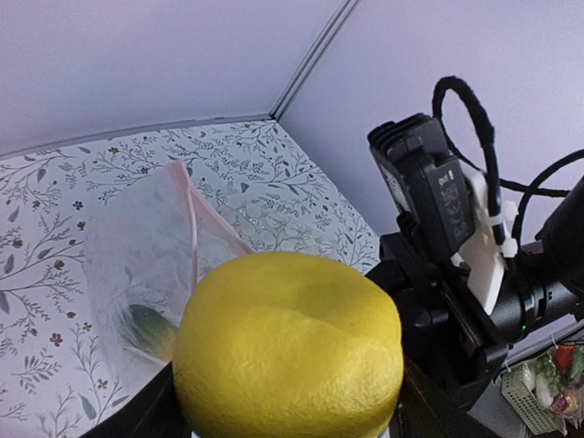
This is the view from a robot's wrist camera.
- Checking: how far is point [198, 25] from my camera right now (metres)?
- About 0.497 m
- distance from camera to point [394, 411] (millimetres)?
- About 77 mm
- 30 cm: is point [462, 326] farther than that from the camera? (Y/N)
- N
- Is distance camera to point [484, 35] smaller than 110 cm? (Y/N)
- Y
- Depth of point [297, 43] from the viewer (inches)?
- About 28.8 in
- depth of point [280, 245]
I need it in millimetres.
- About 586 mm
